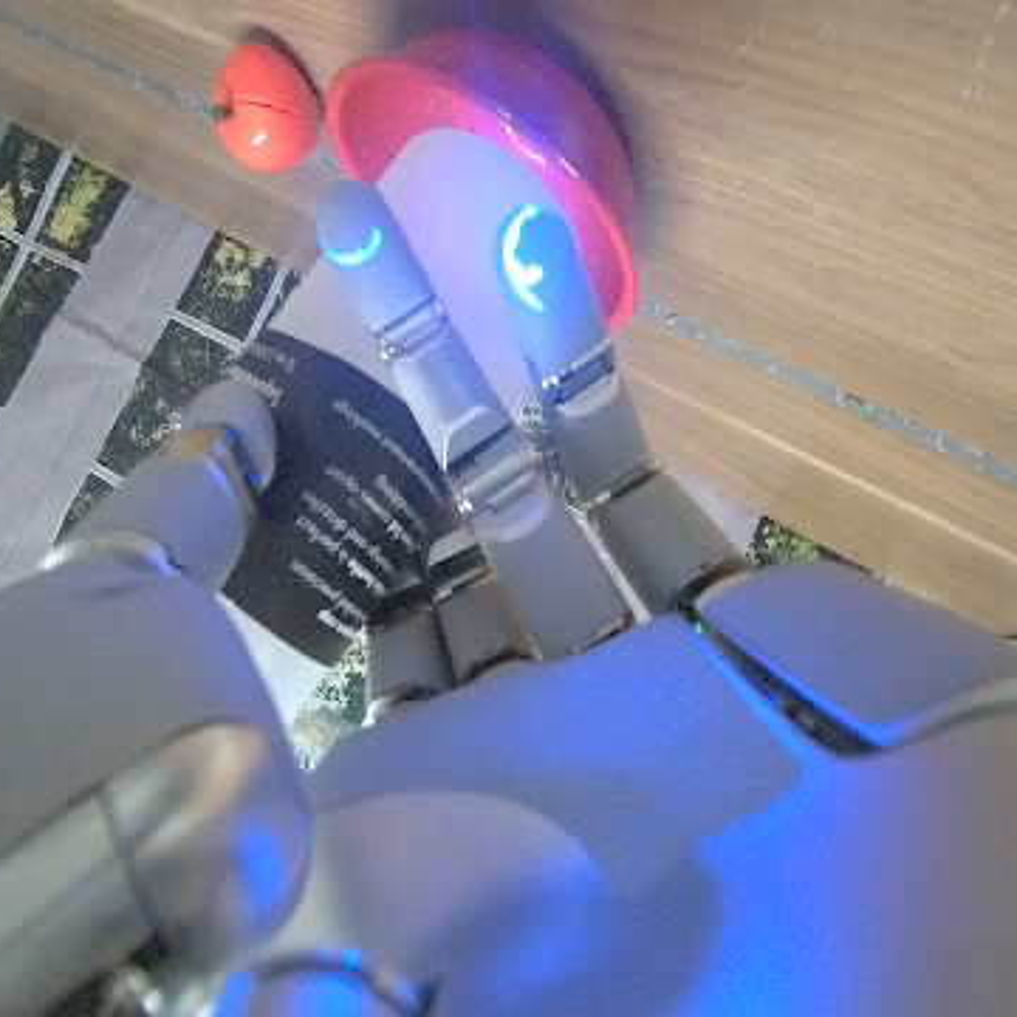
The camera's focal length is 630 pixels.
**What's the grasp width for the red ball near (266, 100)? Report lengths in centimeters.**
5.7cm.

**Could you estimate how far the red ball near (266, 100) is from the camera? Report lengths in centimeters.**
34.1cm.

